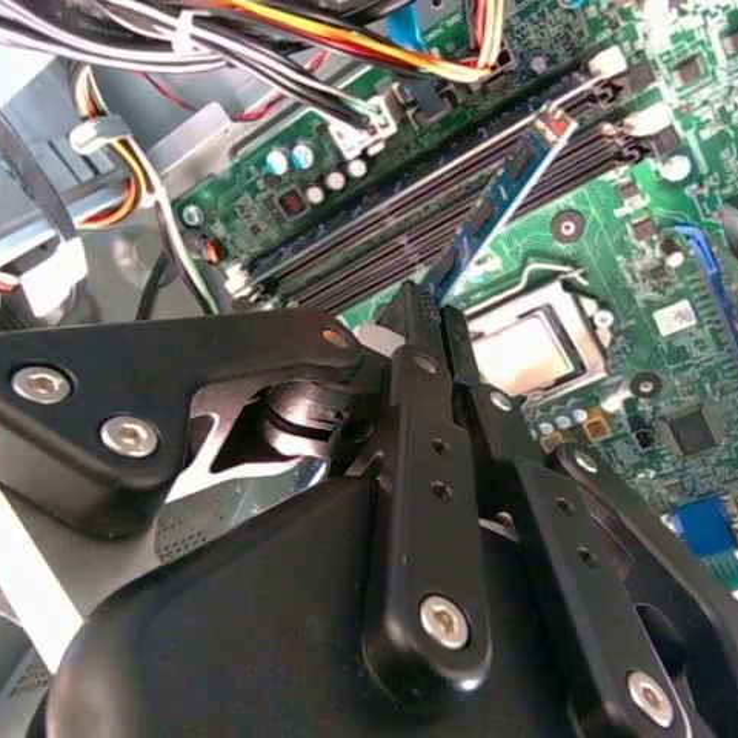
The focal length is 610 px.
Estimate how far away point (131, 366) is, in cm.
8.5
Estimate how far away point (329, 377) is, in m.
0.113
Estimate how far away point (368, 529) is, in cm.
8.3
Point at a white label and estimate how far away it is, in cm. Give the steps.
Location: (675, 319)
Endpoints: (656, 325), (693, 311)
Size in the image = sqrt((693 - 656)^2 + (325 - 311)^2) = 40 px
Real size: about 1.4 cm
Distance from the camera = focal length * real size / size in the image = 610 * 1.4 / 40 = 21.4 cm
